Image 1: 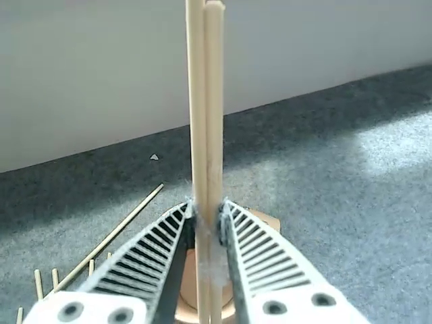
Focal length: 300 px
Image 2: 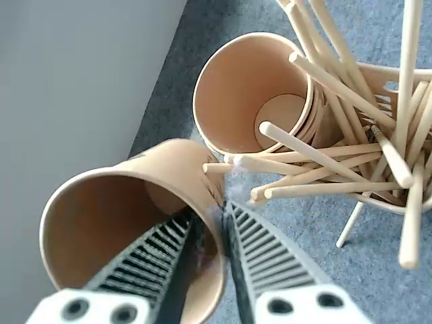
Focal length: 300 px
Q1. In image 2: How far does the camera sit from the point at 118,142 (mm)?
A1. 466

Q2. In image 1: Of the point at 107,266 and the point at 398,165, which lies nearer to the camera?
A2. point at 107,266

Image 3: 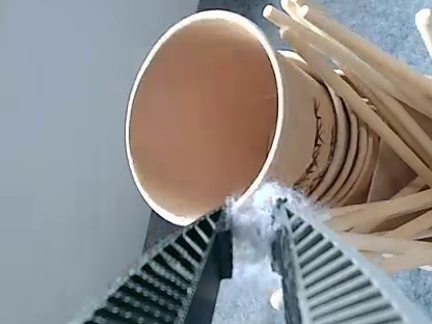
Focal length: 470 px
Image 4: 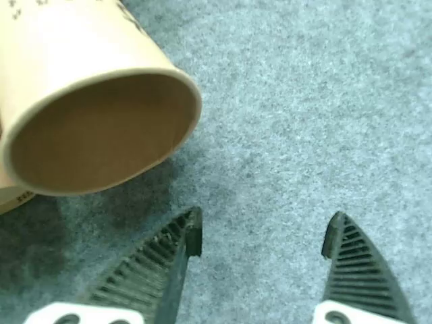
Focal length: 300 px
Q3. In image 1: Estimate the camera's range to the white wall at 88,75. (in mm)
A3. 349

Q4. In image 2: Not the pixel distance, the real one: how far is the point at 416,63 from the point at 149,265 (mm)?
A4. 322

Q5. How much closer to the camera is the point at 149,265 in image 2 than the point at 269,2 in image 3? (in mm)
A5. 357

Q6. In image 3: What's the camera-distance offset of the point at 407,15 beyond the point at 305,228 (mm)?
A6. 236

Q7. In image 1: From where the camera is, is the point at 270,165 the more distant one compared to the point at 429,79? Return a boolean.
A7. false

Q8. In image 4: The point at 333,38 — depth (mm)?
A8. 171

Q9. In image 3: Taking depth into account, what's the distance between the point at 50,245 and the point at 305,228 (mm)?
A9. 375

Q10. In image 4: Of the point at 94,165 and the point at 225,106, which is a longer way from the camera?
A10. point at 225,106

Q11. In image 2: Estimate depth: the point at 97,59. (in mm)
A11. 395

